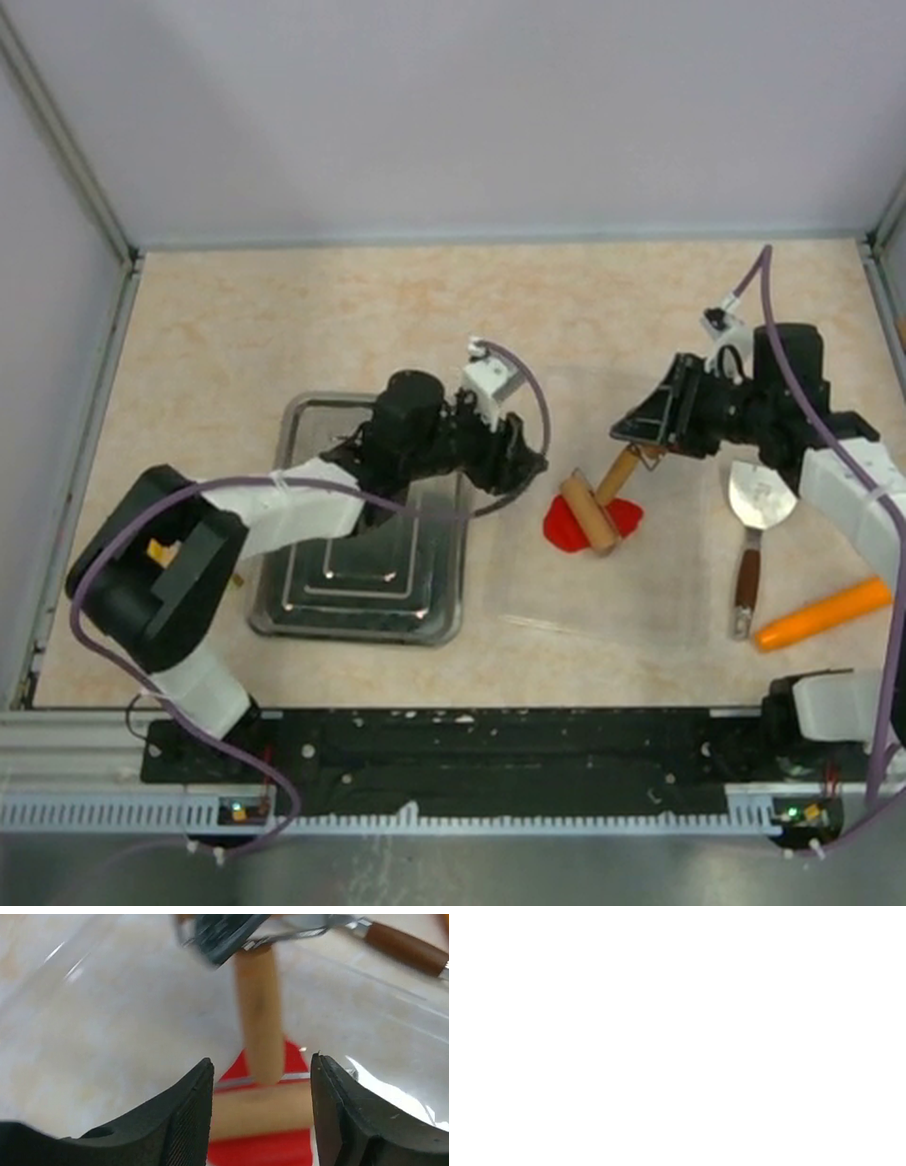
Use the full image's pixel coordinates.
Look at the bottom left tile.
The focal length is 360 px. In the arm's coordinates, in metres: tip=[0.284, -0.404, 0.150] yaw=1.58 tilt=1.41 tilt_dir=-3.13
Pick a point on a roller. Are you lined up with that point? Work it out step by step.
Roller: pixel (258, 1010)
Going straight down, the gripper lands at: (265, 1133)
Gap right in the picture ≈ -0.005 m
Gap up in the picture ≈ 0.036 m
Picture right, in the arm's axes = (cos(yaw), sin(yaw)) = (cos(1.58), sin(1.58)) = (-0.009, 1.000)
Picture up, in the arm's axes = (-sin(yaw), cos(yaw)) = (-1.000, -0.009)
Move = gap right × picture right + gap up × picture up = -0.005 × (-0.009, 1.000) + 0.036 × (-1.000, -0.009) = (-0.036, -0.005) m
New position = tip + move = (0.284, -0.404) + (-0.036, -0.005) = (0.248, -0.409) m
Length of the move = √((-0.036)² + (-0.005)²) = 0.036 m
Lined up (within 0.02 m)? 0.036 ≥ 0.02, so no
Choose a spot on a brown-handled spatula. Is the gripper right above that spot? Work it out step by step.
Brown-handled spatula: pixel (408, 952)
Going straight down, the gripper lands at: (265, 1133)
Gap right in the picture ≈ 0.131 m
Gap up in the picture ≈ 0.163 m
Picture right, in the arm's axes = (cos(yaw), sin(yaw)) = (cos(1.58), sin(1.58)) = (-0.009, 1.000)
Picture up, in the arm's axes = (-sin(yaw), cos(yaw)) = (-1.000, -0.009)
Move = gap right × picture right + gap up × picture up = 0.131 × (-0.009, 1.000) + 0.163 × (-1.000, -0.009) = (-0.164, 0.130) m
New position = tip + move = (0.284, -0.404) + (-0.164, 0.130) = (0.120, -0.274) m
Length of the move = √((-0.164)² + 0.130²) = 0.209 m
Lined up (within 0.02 m)? 0.209 ≥ 0.02, so no
